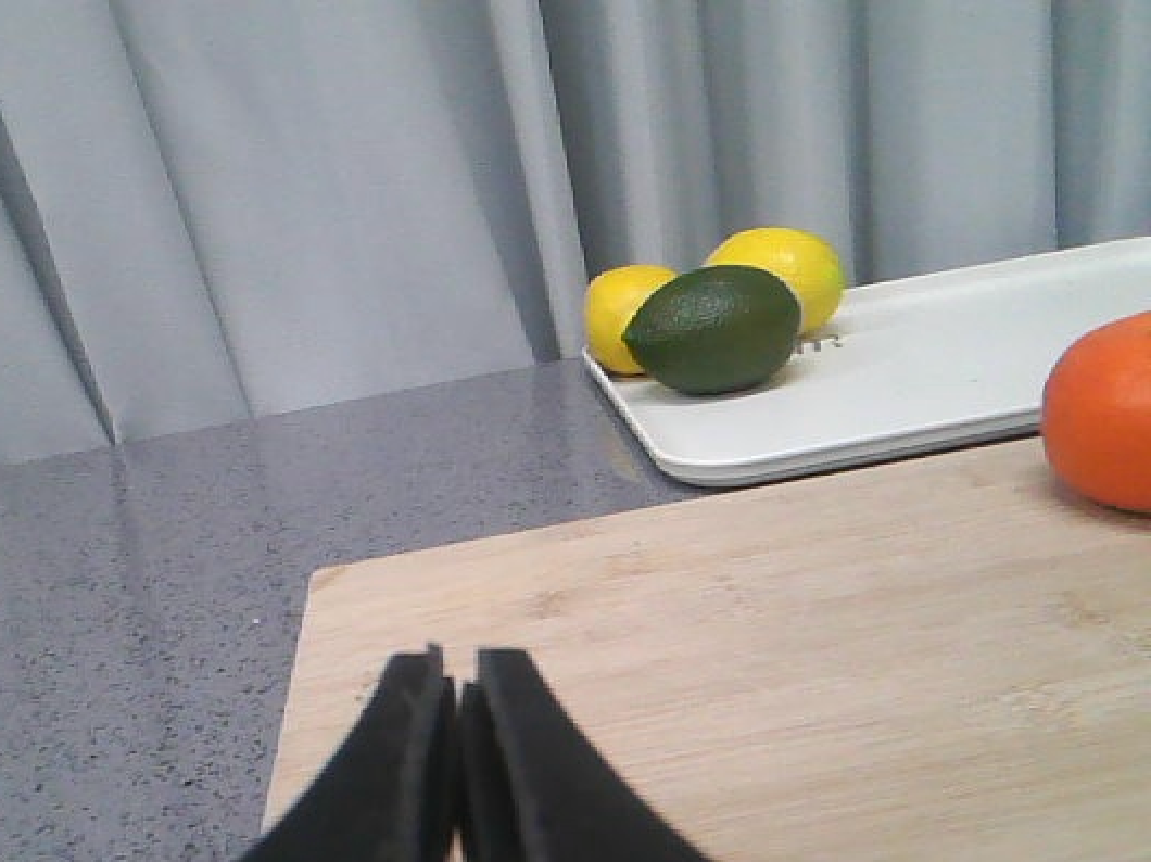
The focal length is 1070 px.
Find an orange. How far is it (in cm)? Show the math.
Location: (1102, 409)
Edges: (1095, 331), (1095, 502)
Size in the image = 502 - 331 = 171 px
Actual size ≈ 5.2 cm
Distance from the camera = focal length × actual size / size in the image = 1070 × 5.2 / 171 = 32.5 cm
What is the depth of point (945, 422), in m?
0.424
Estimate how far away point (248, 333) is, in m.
0.664
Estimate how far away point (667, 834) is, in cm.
7.6
